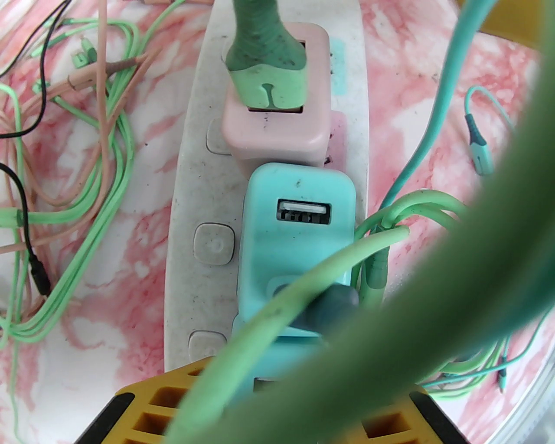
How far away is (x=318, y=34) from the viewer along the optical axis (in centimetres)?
7.3

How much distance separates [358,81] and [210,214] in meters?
0.087

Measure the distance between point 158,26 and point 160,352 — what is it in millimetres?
189

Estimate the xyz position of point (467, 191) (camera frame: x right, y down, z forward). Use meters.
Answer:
(0.125, -0.020, 0.151)

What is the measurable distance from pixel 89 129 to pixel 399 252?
183mm

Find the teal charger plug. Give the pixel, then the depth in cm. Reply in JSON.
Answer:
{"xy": [299, 243], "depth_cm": 6.5}

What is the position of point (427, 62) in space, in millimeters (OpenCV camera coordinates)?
(109, -111, 154)

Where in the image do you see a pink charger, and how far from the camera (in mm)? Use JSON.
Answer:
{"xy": [277, 135], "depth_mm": 66}

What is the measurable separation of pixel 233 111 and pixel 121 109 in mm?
98

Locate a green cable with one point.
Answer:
[269, 311]

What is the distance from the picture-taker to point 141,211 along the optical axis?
134 millimetres

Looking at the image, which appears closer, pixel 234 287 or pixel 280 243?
pixel 280 243

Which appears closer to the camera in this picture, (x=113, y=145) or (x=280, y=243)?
(x=280, y=243)

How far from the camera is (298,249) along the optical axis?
6.4 cm

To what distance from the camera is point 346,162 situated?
114mm

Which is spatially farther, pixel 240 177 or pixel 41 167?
pixel 41 167

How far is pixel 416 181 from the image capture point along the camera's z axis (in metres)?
0.148

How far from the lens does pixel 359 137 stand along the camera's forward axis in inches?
4.54

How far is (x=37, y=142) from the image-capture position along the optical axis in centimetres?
12.9

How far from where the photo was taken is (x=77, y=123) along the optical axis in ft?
0.435
